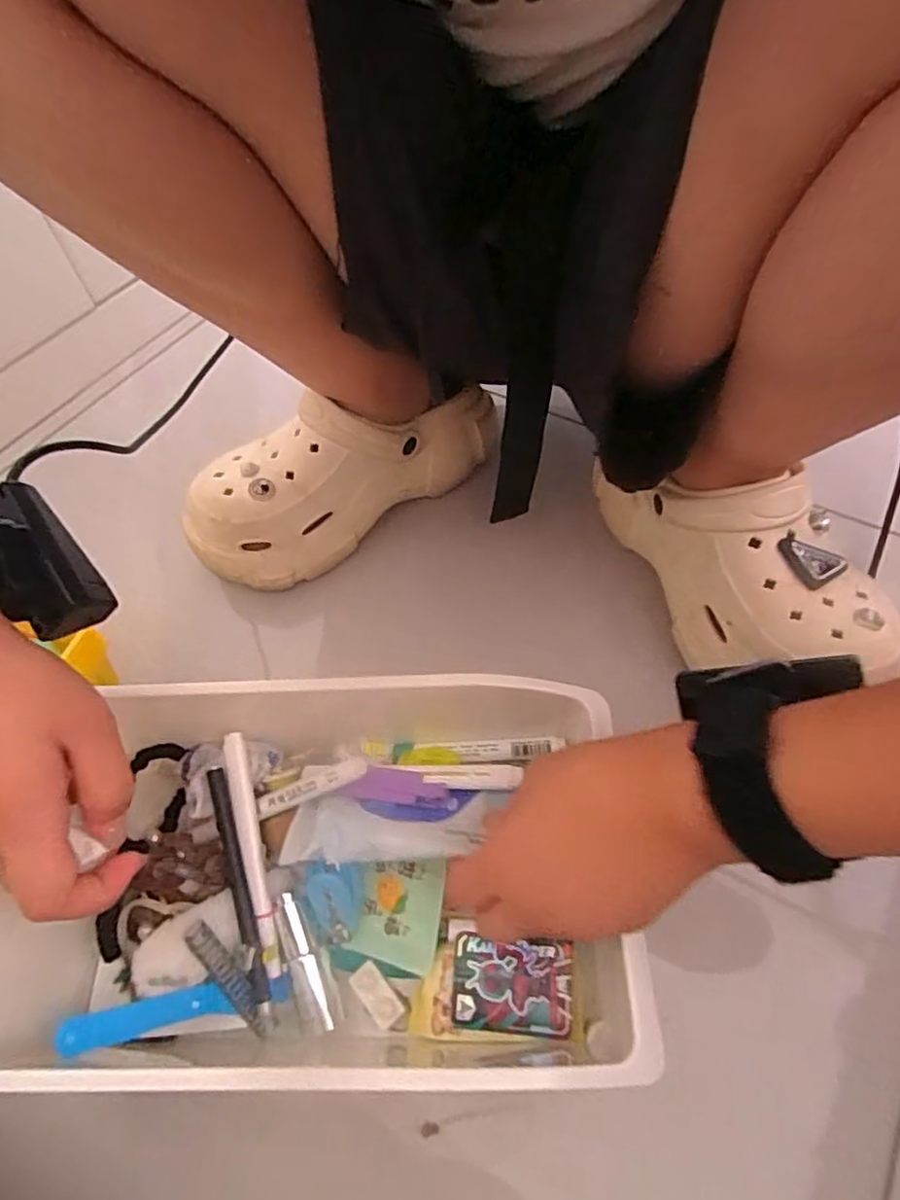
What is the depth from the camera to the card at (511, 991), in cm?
30.6
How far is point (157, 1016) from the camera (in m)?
0.284
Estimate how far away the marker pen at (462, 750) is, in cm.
35.4
